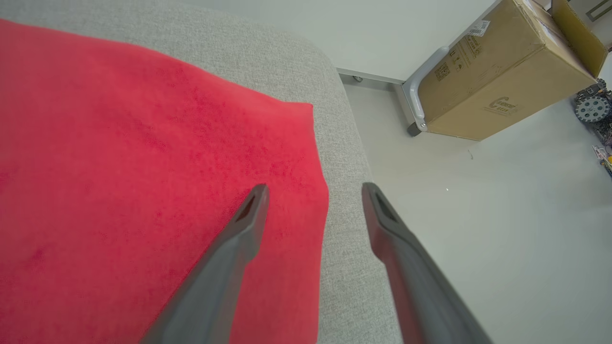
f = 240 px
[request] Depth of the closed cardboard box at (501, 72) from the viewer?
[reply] Depth: 59.1 centimetres.
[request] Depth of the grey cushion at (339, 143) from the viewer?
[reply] Depth: 22.5 centimetres.
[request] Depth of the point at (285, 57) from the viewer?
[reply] Depth: 23.2 centimetres.
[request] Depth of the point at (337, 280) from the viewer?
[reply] Depth: 17.1 centimetres.
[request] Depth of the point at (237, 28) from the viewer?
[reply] Depth: 21.8 centimetres.
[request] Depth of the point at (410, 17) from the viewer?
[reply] Depth: 55.2 centimetres.
